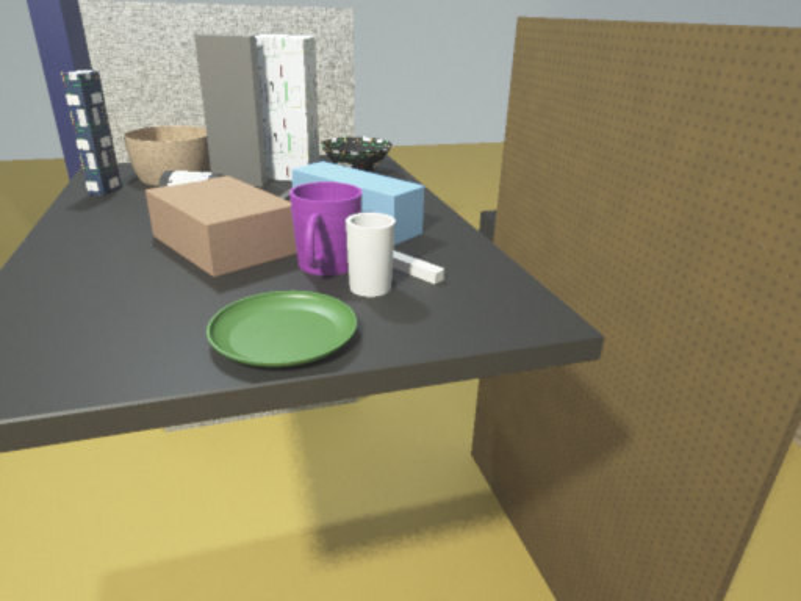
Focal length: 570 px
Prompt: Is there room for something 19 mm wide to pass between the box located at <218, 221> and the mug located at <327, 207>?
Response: No

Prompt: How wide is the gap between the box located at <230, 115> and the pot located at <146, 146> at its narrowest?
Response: Approximately 13 mm

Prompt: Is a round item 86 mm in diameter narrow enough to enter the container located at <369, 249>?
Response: No

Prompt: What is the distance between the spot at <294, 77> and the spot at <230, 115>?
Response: Approximately 122 mm

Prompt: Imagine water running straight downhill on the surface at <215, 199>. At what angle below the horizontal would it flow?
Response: Approximately 0°

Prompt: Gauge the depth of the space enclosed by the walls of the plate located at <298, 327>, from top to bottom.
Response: Approximately 11 mm

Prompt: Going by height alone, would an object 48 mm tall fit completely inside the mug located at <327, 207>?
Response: Yes

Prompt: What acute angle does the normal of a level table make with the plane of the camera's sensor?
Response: Approximately 27°

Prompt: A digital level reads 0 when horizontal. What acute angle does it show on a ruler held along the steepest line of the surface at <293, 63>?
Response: Approximately 90°

